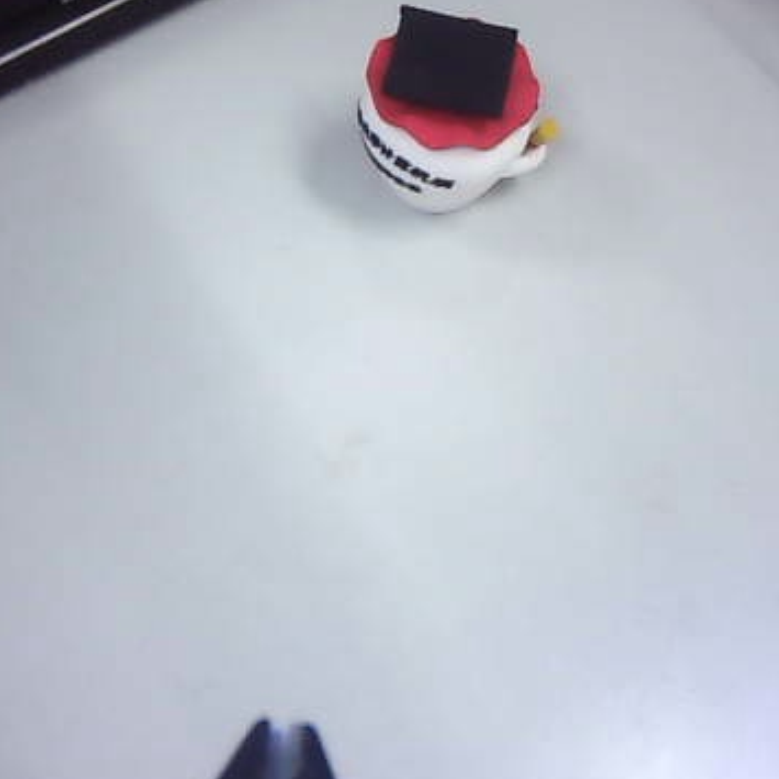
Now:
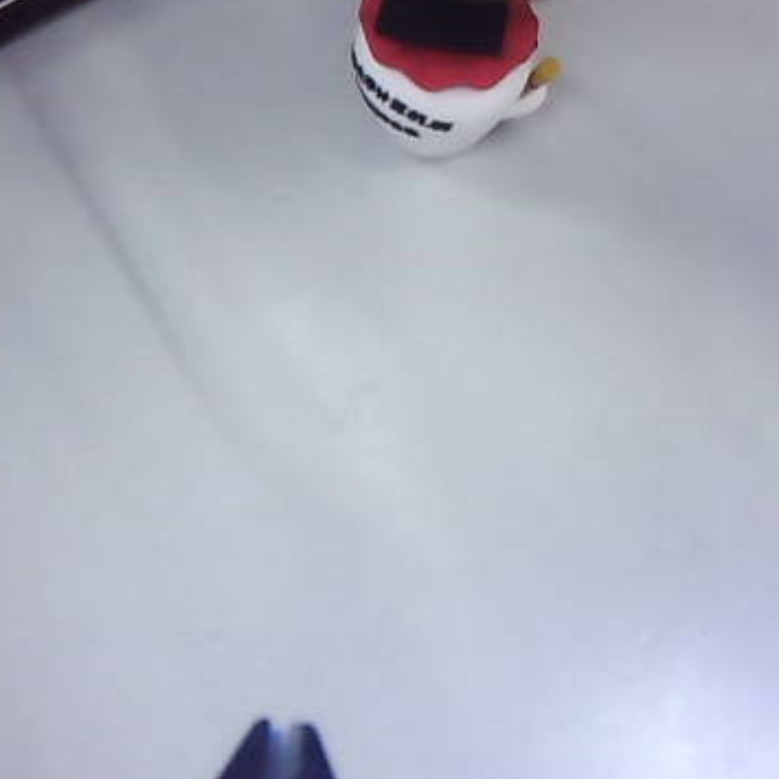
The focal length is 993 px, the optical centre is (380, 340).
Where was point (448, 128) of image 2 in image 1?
[450, 185]
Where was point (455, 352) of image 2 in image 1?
[453, 403]
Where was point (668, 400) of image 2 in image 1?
[661, 456]
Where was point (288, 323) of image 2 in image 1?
[290, 371]
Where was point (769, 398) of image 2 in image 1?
[759, 456]
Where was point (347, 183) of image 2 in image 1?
[350, 234]
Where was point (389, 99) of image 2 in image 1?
[393, 156]
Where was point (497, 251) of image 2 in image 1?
[495, 305]
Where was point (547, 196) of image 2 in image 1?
[545, 252]
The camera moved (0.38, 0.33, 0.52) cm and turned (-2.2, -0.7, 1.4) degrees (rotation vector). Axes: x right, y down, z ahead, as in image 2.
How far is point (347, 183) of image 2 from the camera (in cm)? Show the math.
Match in image 1: (350, 234)
Lens distortion: small
With the camera's turn undone = (350, 234) rotated by (2.2, 0.7, -1.4) degrees = (359, 196)
Shift in y = 196 - 183 = 13 px
Pixels from centre = 196 - 340 = -144 px
Depth = (focal length × move down - pixels from centre × move ahead) / shift = (993 × 0.33 - (-144) × 0.52) / 13 = (327.69 - (-74.88)) / 13 = 402.57 / 13 = 31.0 cm
